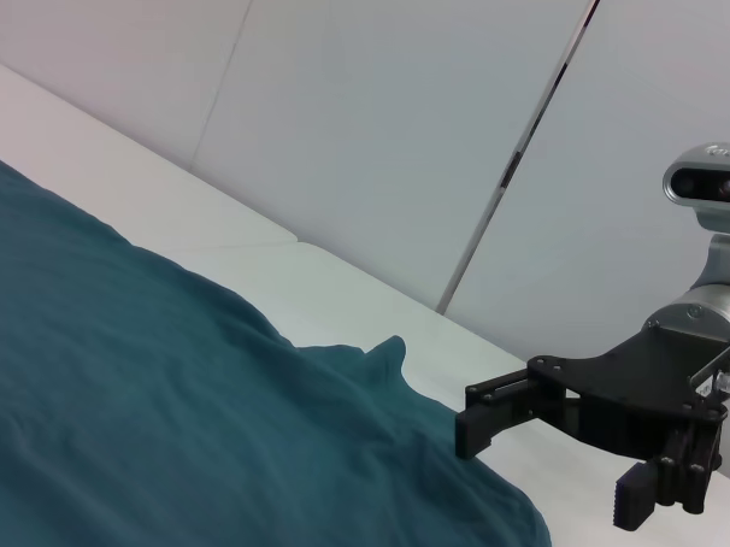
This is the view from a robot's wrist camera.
Need the closer of the white table near (351, 294) and the blue shirt near (170, 418) to the camera.
[A] the blue shirt
[B] the white table
Answer: A
Need the closer of the point at (327, 341) and the point at (235, 50) to the camera.
[A] the point at (327, 341)
[B] the point at (235, 50)
Answer: A
Need the closer of the point at (412, 351) and the point at (345, 180) to the camera.
[A] the point at (412, 351)
[B] the point at (345, 180)
Answer: A
Need the closer of the point at (68, 290) and the point at (253, 233) to the camera.
[A] the point at (68, 290)
[B] the point at (253, 233)
Answer: A
What's the camera's distance to the point at (519, 54)?
[A] 77 centimeters
[B] 140 centimeters
Answer: A
Not the pixel distance, the real one: how far is the point at (253, 233) from the white table near (351, 294)?
[A] 26 centimeters
[B] 14 centimeters
Answer: B
